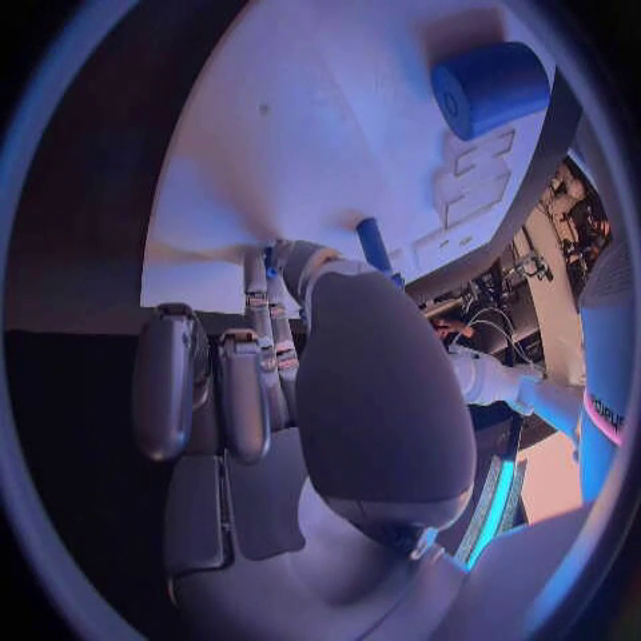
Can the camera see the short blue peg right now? yes
